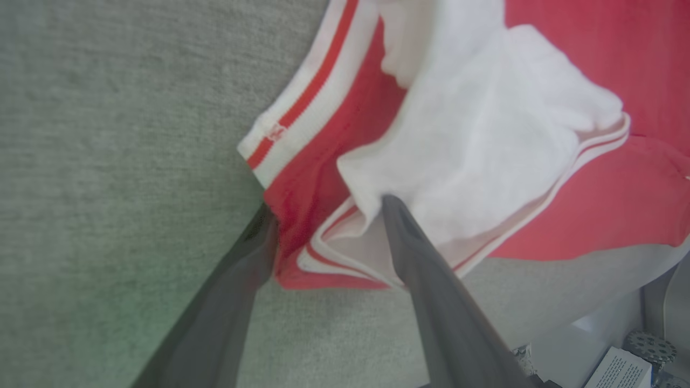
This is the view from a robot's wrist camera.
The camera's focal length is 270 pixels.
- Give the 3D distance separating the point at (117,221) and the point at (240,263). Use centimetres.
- around 3.9 centimetres
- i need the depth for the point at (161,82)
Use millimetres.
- around 71 millimetres
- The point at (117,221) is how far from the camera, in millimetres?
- around 75 millimetres
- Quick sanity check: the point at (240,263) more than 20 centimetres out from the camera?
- no
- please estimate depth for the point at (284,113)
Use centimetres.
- around 8.5 centimetres
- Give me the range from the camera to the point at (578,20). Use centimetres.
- around 12.3 centimetres
